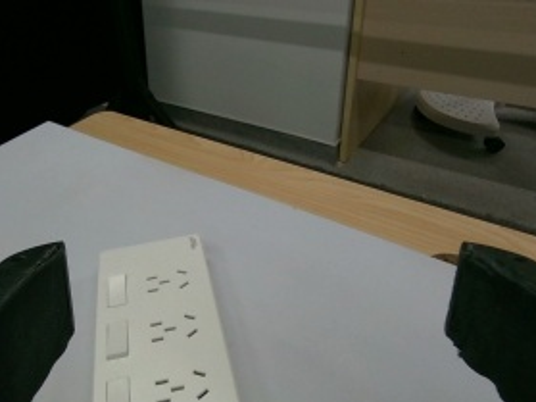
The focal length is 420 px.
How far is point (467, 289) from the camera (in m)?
0.086
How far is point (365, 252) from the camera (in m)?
0.354
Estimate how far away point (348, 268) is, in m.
0.343
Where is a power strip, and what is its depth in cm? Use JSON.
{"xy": [160, 356], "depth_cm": 26.4}
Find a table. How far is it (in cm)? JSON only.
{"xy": [352, 206], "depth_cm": 43.4}
